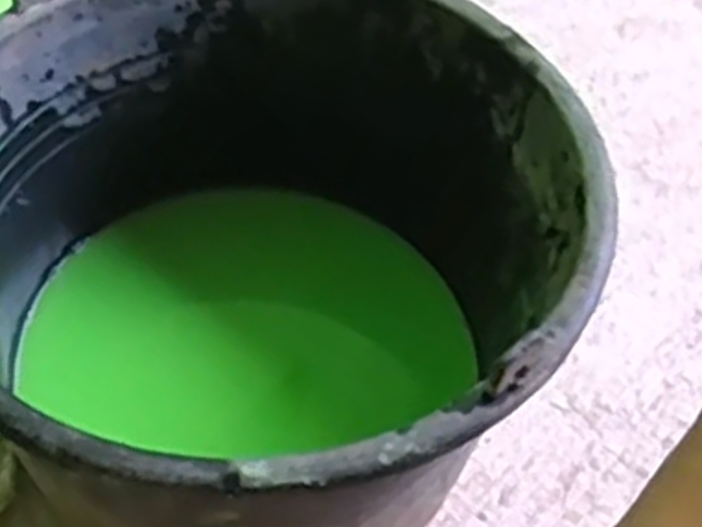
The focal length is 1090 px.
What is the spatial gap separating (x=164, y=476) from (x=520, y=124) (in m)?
0.265

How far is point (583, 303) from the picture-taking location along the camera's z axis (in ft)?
1.429

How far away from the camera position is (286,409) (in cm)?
69.0

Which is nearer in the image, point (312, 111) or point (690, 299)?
point (312, 111)

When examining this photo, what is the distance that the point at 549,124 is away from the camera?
0.521 meters

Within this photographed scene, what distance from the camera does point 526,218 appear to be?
548mm

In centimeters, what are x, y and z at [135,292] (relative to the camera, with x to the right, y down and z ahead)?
(-13.6, 1.8, 67.6)

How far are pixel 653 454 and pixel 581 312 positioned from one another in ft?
0.962

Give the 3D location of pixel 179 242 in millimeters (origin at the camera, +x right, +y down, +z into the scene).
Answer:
(-106, -13, 665)

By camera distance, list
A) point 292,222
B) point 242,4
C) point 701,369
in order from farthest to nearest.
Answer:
1. point 701,369
2. point 292,222
3. point 242,4

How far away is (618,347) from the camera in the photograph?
2.446 ft

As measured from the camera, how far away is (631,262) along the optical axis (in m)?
0.792

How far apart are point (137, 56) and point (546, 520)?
35.9cm

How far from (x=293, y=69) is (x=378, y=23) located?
0.206 ft

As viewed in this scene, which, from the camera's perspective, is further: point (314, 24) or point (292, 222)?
point (292, 222)

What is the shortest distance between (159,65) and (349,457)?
1.002 ft

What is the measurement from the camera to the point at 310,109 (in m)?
0.631

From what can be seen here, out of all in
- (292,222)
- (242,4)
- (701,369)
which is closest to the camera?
(242,4)

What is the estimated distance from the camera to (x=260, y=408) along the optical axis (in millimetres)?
691

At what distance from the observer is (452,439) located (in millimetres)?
396

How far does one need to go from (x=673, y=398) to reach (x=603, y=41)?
1.204 ft

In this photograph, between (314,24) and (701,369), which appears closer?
(314,24)

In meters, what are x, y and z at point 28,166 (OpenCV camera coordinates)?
(-0.177, -0.053, 0.581)
